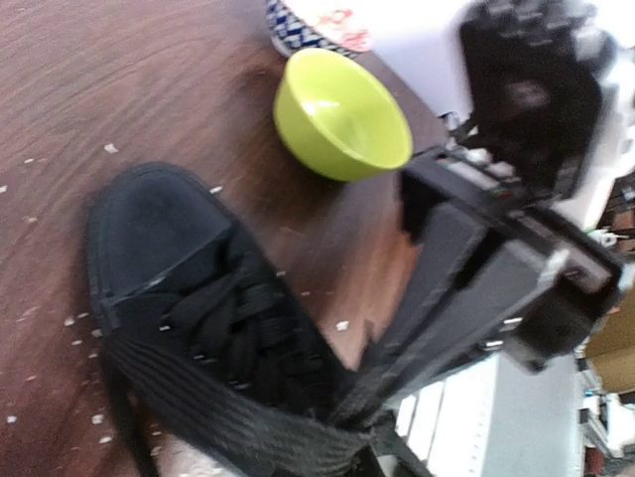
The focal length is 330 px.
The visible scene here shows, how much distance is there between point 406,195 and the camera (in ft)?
0.44

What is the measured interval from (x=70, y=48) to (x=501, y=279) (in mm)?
278

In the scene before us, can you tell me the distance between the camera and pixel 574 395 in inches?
18.48

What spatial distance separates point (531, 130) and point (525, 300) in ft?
0.16

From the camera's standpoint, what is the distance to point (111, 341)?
0.11 meters

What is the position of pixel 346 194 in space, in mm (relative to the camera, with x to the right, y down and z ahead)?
(16, -43, 263)

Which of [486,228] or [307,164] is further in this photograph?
[307,164]

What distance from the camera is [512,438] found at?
0.944 ft

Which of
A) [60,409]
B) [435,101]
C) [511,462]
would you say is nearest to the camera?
[60,409]

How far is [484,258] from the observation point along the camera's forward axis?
110 millimetres

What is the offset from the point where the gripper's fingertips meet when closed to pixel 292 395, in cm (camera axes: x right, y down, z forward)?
(-1.4, 0.5, 3.0)

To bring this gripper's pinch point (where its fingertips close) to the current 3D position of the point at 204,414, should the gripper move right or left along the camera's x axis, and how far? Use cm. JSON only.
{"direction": "left", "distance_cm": 4.8}

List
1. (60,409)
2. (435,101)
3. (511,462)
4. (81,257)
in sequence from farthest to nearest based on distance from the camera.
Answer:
(435,101) > (511,462) > (81,257) > (60,409)

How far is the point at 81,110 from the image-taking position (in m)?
0.15

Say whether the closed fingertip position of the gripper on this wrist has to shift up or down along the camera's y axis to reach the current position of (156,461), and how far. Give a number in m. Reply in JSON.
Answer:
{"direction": "down", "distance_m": 0.045}

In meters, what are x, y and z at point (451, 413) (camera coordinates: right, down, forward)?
(0.106, 0.138, 0.244)

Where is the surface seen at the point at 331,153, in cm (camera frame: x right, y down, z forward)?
(0.4, -5.9, 20.4)

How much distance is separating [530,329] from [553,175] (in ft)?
0.24

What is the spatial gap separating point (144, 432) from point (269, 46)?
321 mm

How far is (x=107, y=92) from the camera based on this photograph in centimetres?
16.5

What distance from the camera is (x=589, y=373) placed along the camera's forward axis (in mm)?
516

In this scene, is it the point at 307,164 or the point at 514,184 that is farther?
the point at 307,164

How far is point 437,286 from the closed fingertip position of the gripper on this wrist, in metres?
0.05

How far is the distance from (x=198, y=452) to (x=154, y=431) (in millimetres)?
24

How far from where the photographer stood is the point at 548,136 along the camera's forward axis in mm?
62

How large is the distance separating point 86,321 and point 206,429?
2.96 inches

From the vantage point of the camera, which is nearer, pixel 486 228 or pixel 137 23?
pixel 486 228
